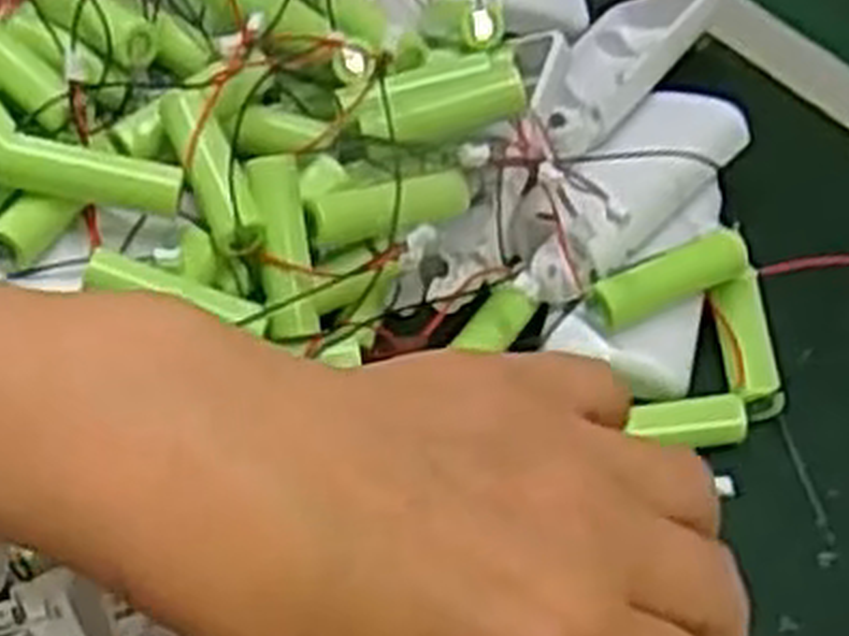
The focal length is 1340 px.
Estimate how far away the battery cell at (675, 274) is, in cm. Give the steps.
Opposite edges: (590, 313), (745, 245)
True span ≈ 4.9 cm
Span in pixels = sqrt((745 - 590)^2 + (313 - 245)^2) = 169 px
Distance = focal length * true span / span in pixels = 1340 * 4.9 / 169 = 38.9 cm
